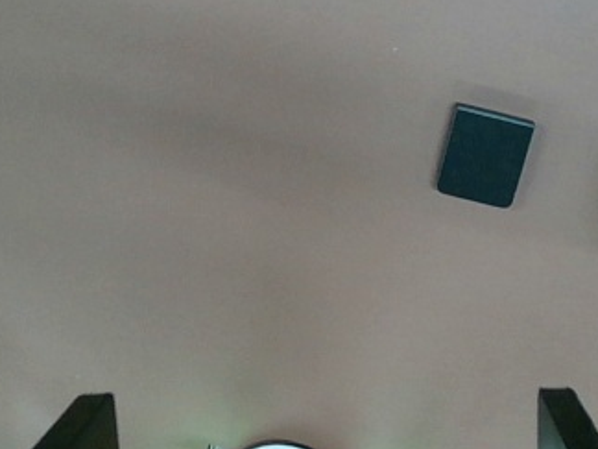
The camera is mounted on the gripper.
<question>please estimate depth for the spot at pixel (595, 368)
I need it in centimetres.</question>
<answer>The camera is 68.6 cm from the spot at pixel (595, 368).</answer>
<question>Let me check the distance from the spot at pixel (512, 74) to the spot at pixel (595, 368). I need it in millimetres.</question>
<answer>My estimate is 301 mm.</answer>
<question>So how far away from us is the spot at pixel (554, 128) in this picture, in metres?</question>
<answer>0.614 m from the camera.</answer>
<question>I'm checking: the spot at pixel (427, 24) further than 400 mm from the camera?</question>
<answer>Yep</answer>
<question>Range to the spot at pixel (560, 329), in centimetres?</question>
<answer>I'd say 68.0 cm.</answer>
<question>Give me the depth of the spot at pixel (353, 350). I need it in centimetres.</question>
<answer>Roughly 73.2 cm from the viewpoint.</answer>
